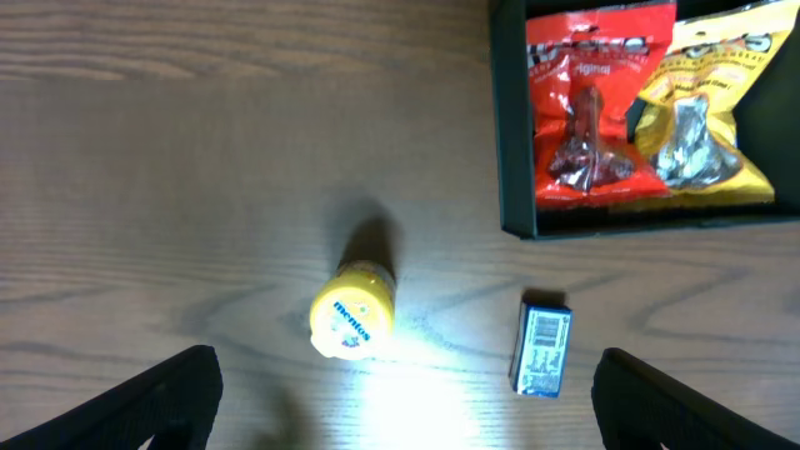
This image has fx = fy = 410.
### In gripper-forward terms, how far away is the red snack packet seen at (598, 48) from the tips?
24.7cm

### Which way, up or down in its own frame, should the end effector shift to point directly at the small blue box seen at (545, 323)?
down

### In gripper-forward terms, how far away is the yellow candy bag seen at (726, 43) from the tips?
24.6cm

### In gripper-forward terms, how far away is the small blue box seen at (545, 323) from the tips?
19.6cm

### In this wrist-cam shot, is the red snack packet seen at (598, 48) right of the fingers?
yes

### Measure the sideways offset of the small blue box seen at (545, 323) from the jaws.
right by 11.8cm

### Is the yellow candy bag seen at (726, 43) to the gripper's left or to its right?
right

